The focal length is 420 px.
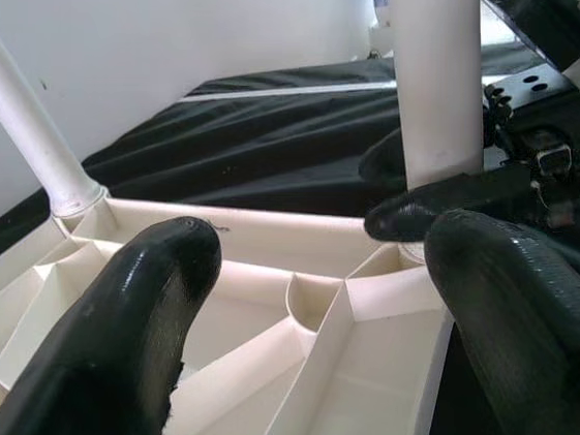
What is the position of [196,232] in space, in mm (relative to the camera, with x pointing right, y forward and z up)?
(-19, 89, -3)

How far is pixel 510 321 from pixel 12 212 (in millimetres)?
588

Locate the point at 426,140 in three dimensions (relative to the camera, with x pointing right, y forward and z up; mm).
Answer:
(59, 185, 33)

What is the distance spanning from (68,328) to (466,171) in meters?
0.17

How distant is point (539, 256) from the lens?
2.75 inches

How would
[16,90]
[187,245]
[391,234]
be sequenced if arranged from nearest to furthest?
[187,245] → [391,234] → [16,90]

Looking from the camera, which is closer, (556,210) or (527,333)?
(527,333)

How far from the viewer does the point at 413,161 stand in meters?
0.20

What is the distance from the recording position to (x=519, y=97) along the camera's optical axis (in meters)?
0.17

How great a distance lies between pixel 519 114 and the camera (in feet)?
0.56

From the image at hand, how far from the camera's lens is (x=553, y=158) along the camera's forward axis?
167 mm

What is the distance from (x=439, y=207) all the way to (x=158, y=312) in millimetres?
143

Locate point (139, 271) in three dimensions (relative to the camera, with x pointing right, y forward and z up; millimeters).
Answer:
(-25, 71, -9)

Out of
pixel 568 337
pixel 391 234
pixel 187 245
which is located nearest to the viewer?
pixel 568 337

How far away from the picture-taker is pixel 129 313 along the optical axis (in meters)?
0.06

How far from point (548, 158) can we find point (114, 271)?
165mm

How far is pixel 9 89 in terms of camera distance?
1.050 feet

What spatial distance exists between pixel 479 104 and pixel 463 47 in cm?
2.7

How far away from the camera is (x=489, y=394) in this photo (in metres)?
0.09

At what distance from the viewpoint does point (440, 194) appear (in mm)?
183

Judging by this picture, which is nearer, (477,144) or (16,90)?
(477,144)

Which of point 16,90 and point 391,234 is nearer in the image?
point 391,234
